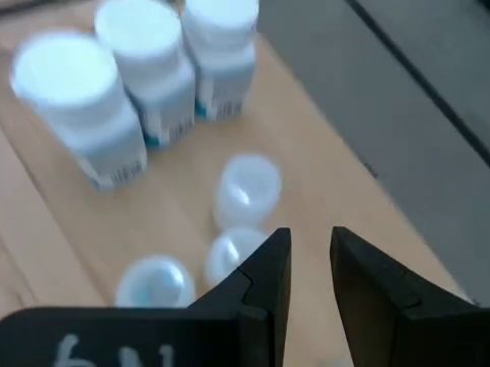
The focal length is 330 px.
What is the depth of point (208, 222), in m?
0.21
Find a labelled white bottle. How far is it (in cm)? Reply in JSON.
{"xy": [137, 23], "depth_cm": 15.7}
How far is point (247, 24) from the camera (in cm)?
17.5
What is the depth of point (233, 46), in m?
0.18
